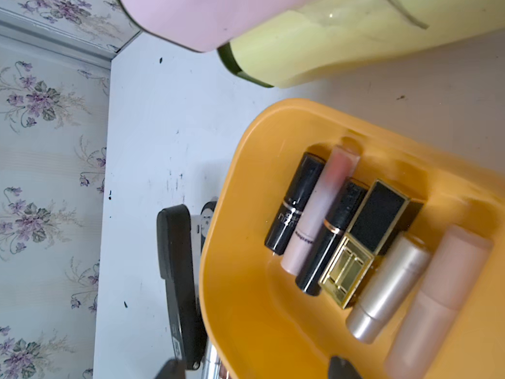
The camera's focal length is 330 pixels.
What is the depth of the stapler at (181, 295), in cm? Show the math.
Physical size ≈ 14.6 cm
Endpoints: (170, 207), (191, 369)
Size in the image = √((191 - 170)² + (369 - 207)²) = 163 px
Distance from the camera = focal length × physical size / size in the image = 330 × 14.6 / 163 = 29.6 cm
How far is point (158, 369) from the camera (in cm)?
41.2
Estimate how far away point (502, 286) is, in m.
0.16
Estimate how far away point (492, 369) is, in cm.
15.9
